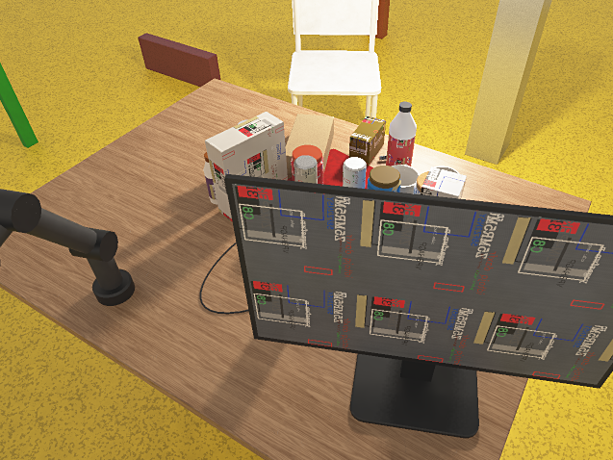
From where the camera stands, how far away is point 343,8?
2.469m

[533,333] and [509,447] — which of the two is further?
[509,447]

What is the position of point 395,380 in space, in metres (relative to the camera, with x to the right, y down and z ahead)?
(0.161, 0.270, 0.900)

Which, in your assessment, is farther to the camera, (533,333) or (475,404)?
(475,404)

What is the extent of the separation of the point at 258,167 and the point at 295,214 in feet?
1.778

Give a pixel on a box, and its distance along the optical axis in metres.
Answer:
(368, 139), 1.324 metres

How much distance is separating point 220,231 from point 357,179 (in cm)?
34.4

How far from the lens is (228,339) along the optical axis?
3.246 ft

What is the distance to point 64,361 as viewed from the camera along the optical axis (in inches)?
74.33

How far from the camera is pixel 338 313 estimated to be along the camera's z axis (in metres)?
0.791

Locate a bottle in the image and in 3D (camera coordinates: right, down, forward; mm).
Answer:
(401, 137), at (237, -231, 1247)

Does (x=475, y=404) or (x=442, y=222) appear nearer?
(x=442, y=222)

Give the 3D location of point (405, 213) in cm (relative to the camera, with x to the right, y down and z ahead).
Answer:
(12.3, -2.1, 62.1)

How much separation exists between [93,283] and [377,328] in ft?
1.992

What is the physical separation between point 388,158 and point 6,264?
36.60 inches

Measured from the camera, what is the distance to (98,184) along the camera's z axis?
4.423 feet

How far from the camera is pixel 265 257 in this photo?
28.83 inches

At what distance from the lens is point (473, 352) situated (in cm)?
79.4

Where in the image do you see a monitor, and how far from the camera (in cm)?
(449, 290), 70.3 cm

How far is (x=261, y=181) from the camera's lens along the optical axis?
634mm
